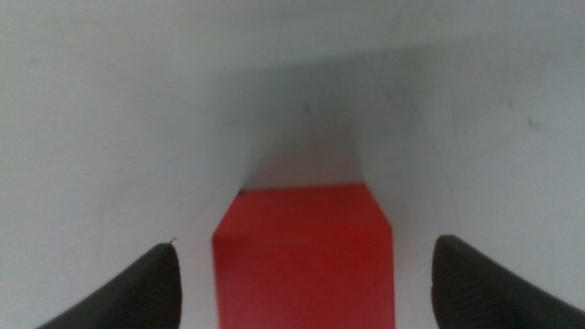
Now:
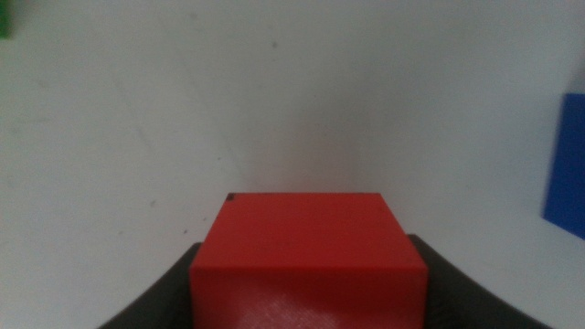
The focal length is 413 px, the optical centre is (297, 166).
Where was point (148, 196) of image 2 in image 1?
out of view
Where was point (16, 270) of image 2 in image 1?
[564, 110]
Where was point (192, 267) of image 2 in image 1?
on the gripper
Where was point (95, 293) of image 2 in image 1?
out of view
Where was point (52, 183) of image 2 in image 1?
out of view
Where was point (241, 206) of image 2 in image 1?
moved
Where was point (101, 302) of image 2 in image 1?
out of view
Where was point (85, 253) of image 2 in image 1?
out of view
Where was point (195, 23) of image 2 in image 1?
out of view
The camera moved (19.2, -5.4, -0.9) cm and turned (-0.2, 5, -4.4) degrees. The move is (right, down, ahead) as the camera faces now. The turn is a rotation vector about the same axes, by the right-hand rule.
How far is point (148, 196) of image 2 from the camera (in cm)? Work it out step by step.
Same point in image 1: out of view, so can't triangulate
Depth ≈ 15.8 cm
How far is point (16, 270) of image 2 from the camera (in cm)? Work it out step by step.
Same point in image 1: (564, 110)
Lens distortion: small
With the camera's turn undone = (564, 110) rotated by (0.2, -5, 4.4) degrees = (519, 130)
Shift in x = 519 - 16 = 503 px
Pixels from centre = 519 - 297 = 222 px
Depth = (focal length * move right - pixels from centre * move ahead) / shift = (413 * 19.2 - 222 * (-0.9)) / 503 = (7929.6 - (-199.8)) / 503 = 8129.4 / 503 = 16.2 cm
